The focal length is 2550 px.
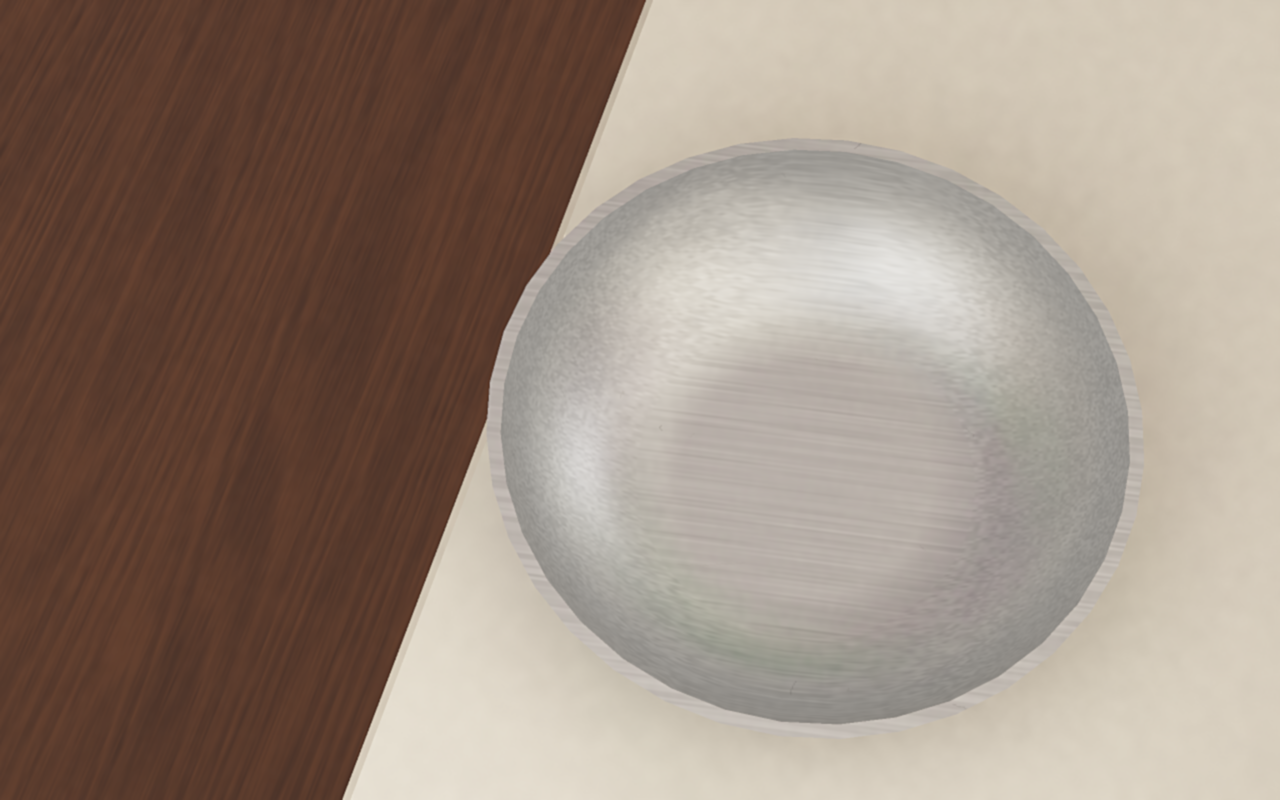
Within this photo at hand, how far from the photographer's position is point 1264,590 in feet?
1.844

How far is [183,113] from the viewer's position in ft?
4.552

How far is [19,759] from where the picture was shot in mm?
1235

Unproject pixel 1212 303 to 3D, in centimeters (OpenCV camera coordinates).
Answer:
(13.3, -2.2, 59.2)

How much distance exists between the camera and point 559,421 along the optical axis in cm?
56.0

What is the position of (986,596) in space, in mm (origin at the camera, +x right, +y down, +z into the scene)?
(75, 42, 550)

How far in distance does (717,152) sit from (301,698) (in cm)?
73.4

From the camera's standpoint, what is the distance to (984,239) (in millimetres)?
569

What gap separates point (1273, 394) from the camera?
58.2 centimetres

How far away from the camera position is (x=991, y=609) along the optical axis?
0.547 meters

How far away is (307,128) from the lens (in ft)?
4.541

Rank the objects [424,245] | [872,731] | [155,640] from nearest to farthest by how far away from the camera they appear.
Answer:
[872,731] < [155,640] < [424,245]

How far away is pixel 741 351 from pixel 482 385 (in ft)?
2.453

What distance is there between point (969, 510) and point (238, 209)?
0.858m

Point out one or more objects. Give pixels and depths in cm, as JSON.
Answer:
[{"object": "bowl", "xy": [815, 438], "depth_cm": 57.2}]

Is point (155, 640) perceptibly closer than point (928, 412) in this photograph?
No

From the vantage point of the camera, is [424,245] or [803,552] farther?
[424,245]

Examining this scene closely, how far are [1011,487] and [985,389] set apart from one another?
2.4 cm
